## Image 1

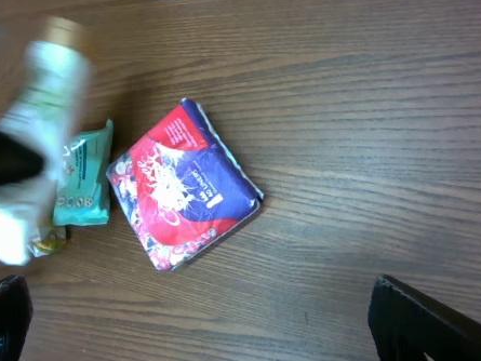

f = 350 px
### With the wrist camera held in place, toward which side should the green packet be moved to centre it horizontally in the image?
Right

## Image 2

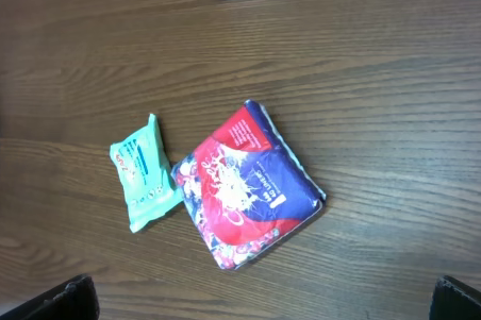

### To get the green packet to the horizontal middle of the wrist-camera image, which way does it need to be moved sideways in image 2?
Right

